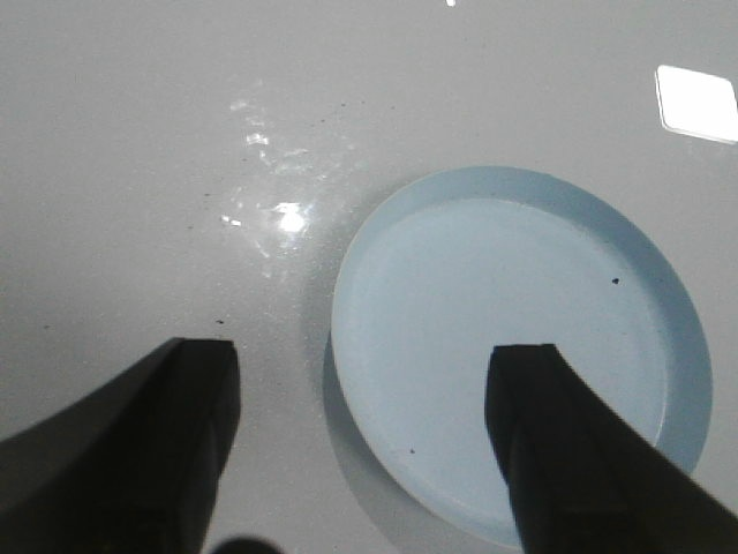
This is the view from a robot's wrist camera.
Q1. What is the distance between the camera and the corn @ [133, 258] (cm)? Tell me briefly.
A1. This photo doesn't show any corn.

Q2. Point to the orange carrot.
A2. I can't answer that: there isn't an orange carrot in the photo.

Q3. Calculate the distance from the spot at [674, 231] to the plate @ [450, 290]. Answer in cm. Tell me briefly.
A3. Measured point to point, the spot at [674, 231] and the plate @ [450, 290] are 14.7 cm apart.

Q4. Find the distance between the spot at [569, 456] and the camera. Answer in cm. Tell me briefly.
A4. Relative to the camera, the spot at [569, 456] sits at a depth of 8.2 cm.

